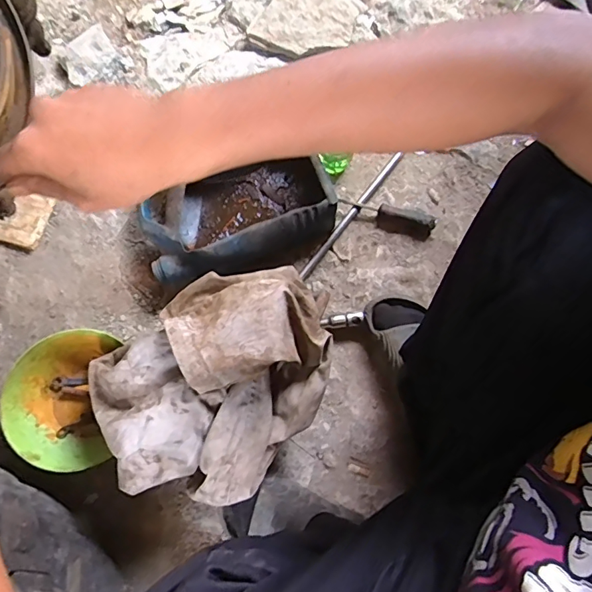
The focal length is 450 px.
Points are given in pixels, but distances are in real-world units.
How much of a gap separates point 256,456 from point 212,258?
0.306 m

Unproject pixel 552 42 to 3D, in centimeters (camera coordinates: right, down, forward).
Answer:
(14.9, -14.7, 26.1)

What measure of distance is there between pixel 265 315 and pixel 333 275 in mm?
246

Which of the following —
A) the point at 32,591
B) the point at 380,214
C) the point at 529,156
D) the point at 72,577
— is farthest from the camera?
the point at 380,214

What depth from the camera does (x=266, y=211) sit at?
0.805 metres

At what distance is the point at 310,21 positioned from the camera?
0.873 m

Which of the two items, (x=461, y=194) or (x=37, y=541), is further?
(x=461, y=194)

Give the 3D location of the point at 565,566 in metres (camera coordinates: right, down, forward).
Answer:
(0.149, 0.150, 0.249)

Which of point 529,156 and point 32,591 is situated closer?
point 529,156

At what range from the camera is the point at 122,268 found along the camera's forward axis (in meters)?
0.776

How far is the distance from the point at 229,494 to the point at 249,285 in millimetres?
270

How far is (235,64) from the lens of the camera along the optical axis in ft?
2.822

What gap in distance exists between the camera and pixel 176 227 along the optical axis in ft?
2.347

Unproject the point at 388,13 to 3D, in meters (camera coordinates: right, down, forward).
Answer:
(0.188, -0.573, 0.912)

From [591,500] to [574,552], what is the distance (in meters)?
0.031

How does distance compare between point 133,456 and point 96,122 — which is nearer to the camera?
point 96,122

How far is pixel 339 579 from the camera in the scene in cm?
33.1

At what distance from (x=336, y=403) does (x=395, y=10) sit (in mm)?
785

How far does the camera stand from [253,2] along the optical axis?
0.916 metres

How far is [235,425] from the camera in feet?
1.864

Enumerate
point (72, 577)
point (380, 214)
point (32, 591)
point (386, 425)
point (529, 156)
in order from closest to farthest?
1. point (529, 156)
2. point (32, 591)
3. point (72, 577)
4. point (386, 425)
5. point (380, 214)

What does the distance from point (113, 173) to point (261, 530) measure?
49.6 centimetres

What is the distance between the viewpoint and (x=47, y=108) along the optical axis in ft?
0.926
